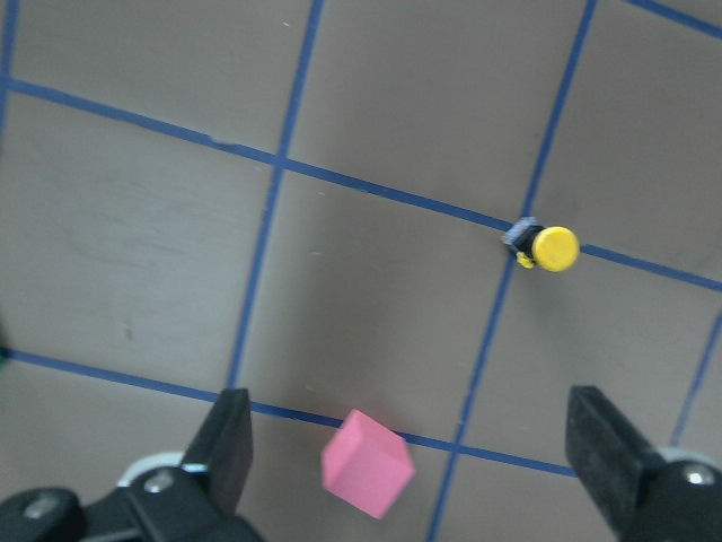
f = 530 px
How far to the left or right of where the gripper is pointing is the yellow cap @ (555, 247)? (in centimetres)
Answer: Laterally, the yellow cap @ (555, 247) lies away from the gripper tips by 13.7cm right.
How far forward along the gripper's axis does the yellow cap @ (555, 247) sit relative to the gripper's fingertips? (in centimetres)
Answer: Looking down the gripper's axis, the fingertips are behind the yellow cap @ (555, 247) by 29.0cm.
